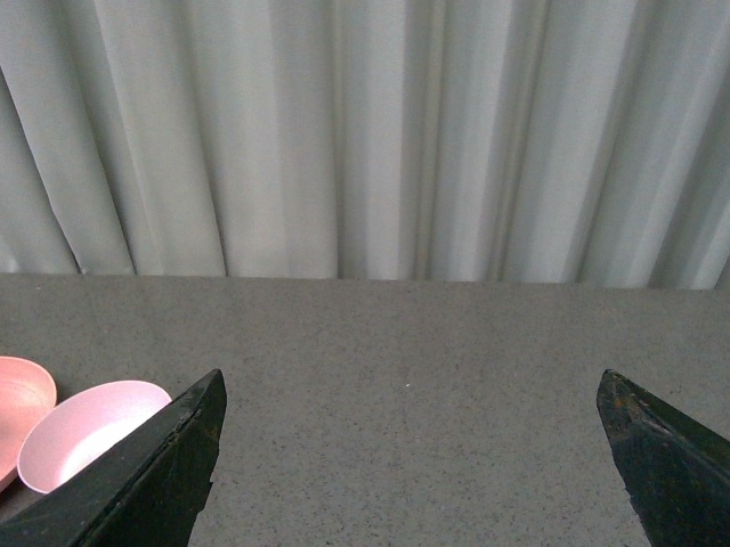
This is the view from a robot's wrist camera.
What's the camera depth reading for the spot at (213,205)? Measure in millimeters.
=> 664 millimetres.
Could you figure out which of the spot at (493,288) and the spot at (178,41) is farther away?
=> The spot at (493,288).
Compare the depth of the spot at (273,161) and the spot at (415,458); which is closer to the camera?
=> The spot at (415,458).
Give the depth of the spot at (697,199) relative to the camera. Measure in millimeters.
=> 660 millimetres.
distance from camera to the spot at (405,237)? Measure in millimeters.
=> 683 millimetres.
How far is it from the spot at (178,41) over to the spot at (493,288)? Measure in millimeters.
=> 534 millimetres.
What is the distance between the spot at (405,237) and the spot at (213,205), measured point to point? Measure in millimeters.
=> 286 millimetres.
